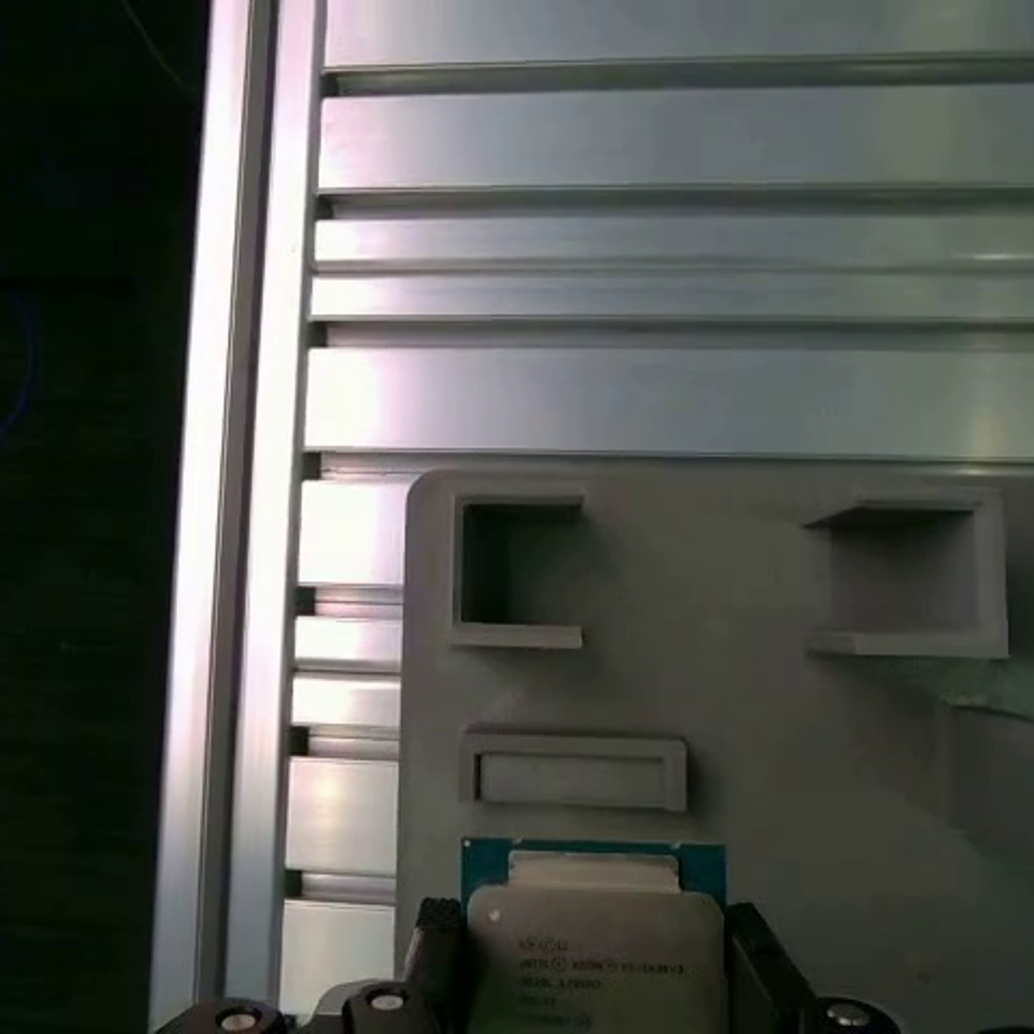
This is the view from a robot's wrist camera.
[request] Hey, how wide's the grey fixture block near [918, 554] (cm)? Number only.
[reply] 4.4
